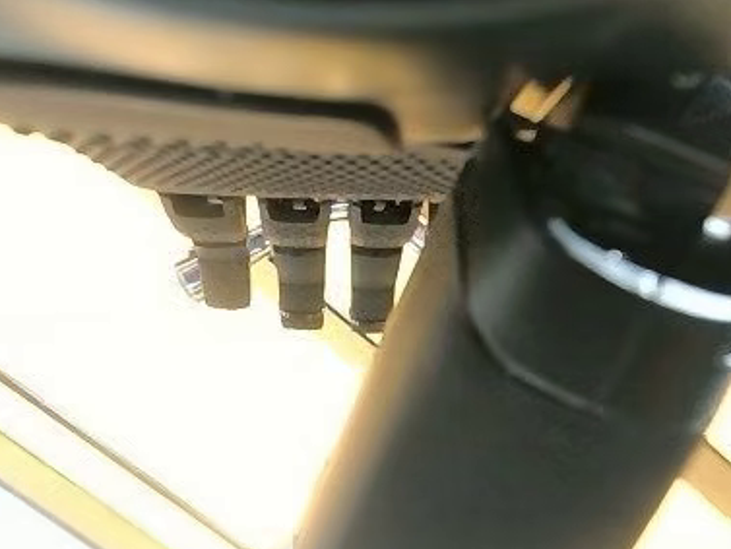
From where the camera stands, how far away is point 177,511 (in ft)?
1.881

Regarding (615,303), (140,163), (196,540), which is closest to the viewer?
(615,303)

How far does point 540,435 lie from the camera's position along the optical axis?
0.174ft

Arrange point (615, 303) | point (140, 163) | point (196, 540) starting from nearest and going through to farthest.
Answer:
1. point (615, 303)
2. point (140, 163)
3. point (196, 540)

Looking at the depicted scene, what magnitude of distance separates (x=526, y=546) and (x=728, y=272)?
3.3 centimetres

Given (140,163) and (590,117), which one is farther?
(140,163)

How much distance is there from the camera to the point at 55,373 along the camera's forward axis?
1.904ft

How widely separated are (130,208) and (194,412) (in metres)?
0.222

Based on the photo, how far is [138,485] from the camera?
1.877 feet

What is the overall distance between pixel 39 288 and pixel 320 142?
24.24 inches

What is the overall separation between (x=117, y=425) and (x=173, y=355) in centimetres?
8.8

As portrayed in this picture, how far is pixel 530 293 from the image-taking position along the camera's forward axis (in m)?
0.051

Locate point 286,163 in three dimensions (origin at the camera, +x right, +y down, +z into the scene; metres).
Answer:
(-0.009, -0.013, 0.074)

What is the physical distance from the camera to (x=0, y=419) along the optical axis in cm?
55.7

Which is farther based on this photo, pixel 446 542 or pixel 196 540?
pixel 196 540

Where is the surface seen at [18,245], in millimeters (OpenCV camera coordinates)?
(-339, -25, 600)

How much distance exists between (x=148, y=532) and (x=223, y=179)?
1.854 ft

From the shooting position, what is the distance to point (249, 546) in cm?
53.4

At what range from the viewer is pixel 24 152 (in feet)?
2.045

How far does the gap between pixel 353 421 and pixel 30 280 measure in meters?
0.621

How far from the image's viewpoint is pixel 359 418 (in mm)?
65

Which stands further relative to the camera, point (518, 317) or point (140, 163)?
point (140, 163)

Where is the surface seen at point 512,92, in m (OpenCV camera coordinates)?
(0.014, -0.016, 0.057)
